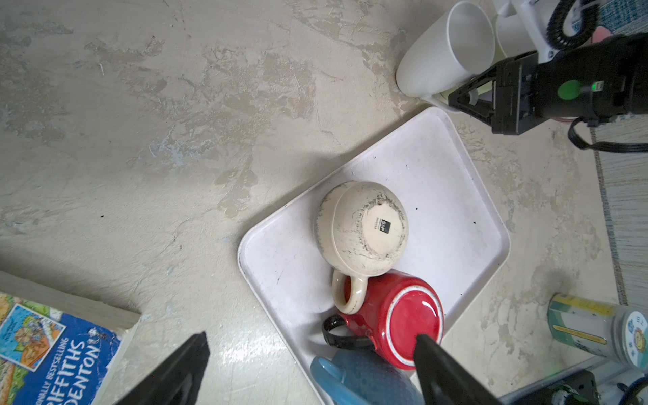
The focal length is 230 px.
Q1. Point (548, 29) is less than 43 cm from camera, true? Answer yes or no.
A1. Yes

Q2. does point (61, 263) exceed 15 cm in distance from the camera
Answer yes or no.
A2. Yes

Q3. Out of the red mug seen at (403, 319) and point (563, 357), which one is the farther away? Use a full sentence.
A3. Of the two, the red mug seen at (403, 319) and point (563, 357), the farther is point (563, 357).

Q4. how much farther is point (409, 233) compared to point (404, 289)
Roughly is fine. Use a full sentence.
A4. The distance from the camera to point (409, 233) minus the distance to point (404, 289) comes out to 11 cm.

Q5. So how far is point (548, 29) from the red mug seen at (403, 319)? Roughly is fine. Use a full sentence.
A5. The red mug seen at (403, 319) lies at a distance from point (548, 29) of about 29 cm.

